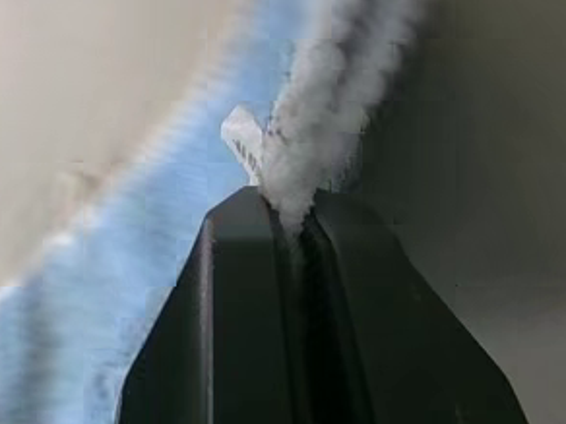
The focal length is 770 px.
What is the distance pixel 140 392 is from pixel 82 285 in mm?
198

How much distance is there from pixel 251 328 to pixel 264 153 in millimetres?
29

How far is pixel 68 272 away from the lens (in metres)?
0.267

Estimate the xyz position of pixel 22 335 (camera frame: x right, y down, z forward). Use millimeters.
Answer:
(-116, 56, 338)

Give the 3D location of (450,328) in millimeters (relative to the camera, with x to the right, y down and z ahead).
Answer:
(15, 10, 72)

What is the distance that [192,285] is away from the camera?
75 millimetres

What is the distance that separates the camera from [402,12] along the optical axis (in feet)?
0.341

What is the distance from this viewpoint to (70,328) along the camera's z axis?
0.282 m

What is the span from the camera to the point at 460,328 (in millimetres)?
72

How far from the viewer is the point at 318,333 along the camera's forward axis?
0.076 m

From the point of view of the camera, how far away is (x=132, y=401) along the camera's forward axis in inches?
2.60

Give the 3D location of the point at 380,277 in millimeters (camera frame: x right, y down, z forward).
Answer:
(9, 6, 75)

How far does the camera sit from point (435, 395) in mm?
66

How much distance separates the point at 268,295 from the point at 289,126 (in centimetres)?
2.8

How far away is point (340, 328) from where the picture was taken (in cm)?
7.0
